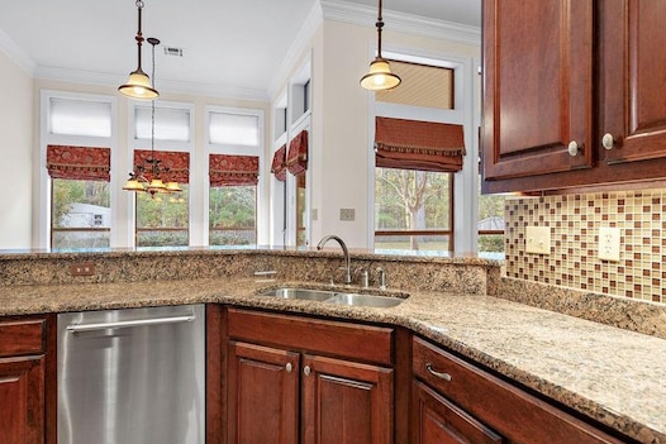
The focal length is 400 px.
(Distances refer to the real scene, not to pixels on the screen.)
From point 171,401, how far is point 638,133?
2064 millimetres

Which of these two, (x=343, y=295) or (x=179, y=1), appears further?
(x=179, y=1)

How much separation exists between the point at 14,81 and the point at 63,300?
4677mm

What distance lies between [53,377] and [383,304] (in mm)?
1571

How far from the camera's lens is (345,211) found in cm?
400

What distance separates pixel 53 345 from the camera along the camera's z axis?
67.0 inches

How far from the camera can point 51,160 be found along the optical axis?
5.52m

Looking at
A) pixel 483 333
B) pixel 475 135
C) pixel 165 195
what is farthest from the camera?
pixel 165 195

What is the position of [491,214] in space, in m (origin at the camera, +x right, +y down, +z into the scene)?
(1.89, -0.08, 4.93)

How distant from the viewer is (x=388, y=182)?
443 cm

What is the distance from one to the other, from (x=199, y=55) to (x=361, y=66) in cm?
231

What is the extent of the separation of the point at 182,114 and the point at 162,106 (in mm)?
308

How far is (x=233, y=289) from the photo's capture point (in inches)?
85.4

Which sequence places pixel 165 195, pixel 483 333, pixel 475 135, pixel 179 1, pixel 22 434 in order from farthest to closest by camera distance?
pixel 165 195
pixel 475 135
pixel 179 1
pixel 22 434
pixel 483 333

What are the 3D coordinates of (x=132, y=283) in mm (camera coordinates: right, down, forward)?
(-1181, 367, 2314)

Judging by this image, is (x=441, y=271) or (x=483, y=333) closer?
(x=483, y=333)

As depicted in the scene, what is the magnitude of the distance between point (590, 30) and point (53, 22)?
5.03 m

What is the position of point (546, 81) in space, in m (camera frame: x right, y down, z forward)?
(0.65, -0.43, 1.28)

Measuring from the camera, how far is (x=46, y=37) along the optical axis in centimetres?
458

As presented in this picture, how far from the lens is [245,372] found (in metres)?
1.90

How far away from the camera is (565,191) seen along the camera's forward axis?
1.60 metres

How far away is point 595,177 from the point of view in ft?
3.82

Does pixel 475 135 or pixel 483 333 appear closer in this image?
pixel 483 333
